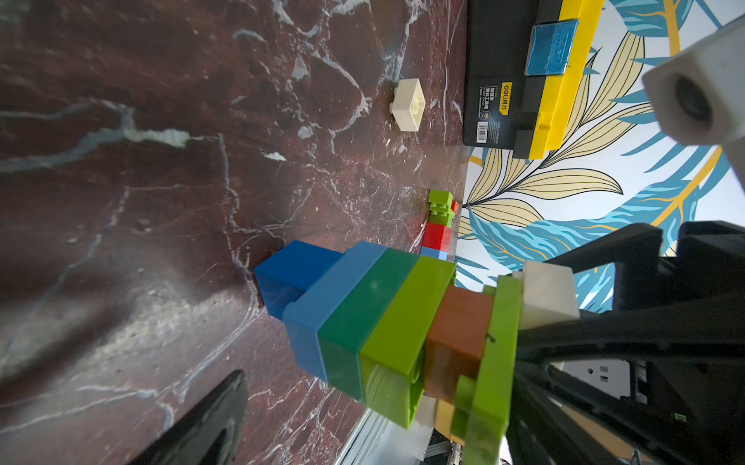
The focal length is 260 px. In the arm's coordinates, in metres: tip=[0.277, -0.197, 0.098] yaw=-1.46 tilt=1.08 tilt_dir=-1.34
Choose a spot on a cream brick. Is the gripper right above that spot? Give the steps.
Cream brick: pixel (548, 295)
Spot straight below the gripper: (359, 373)
Gap right in the picture ≈ 0.061 m
Gap up in the picture ≈ 0.014 m
Picture right, in the arm's axes = (cos(yaw), sin(yaw)) = (cos(-1.46), sin(-1.46)) = (0.111, -0.994)
Picture up, in the arm's axes = (-sin(yaw), cos(yaw)) = (0.994, 0.111)
Move = gap right · picture right + gap up · picture up = 0.061 · (0.111, -0.994) + 0.014 · (0.994, 0.111) = (0.021, -0.059) m
Goal = tip + move = (0.277, -0.197) + (0.021, -0.059) = (0.298, -0.256) m
Distance to move = √(0.021² + (-0.059)²) = 0.063 m
Lined up (within 0.02 m)? 0.063 ≥ 0.02, so no
